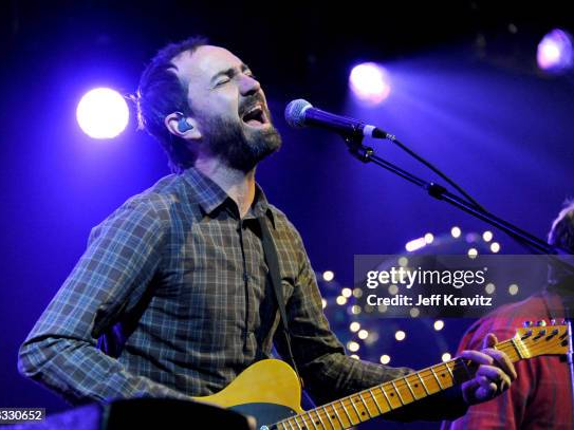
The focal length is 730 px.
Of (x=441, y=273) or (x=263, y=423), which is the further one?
(x=441, y=273)

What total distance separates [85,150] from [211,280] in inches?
98.5

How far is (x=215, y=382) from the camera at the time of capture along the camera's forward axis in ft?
8.34

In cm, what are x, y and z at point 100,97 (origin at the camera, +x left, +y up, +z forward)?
(121, 76, 474)

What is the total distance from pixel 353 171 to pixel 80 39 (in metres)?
2.11

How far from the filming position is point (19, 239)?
182 inches

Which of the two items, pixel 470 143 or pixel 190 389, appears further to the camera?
pixel 470 143

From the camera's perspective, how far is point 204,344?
8.39 ft

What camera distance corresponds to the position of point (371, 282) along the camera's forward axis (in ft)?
16.8

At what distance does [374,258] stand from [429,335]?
0.67 meters

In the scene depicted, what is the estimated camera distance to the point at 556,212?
5401mm

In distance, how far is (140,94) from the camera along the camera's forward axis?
3200mm

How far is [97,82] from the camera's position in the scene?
15.8ft

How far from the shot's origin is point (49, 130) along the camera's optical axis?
187 inches

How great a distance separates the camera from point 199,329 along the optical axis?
8.41 feet

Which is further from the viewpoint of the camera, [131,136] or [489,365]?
[131,136]

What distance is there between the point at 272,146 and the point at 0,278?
2.49m

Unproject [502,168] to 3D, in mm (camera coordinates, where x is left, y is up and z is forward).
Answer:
(-1639, 353, 5519)

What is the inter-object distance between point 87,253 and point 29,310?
7.78 feet

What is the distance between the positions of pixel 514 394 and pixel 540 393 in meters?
0.14

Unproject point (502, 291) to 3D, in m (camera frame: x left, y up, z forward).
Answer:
(-1.42, -0.50, 4.78)
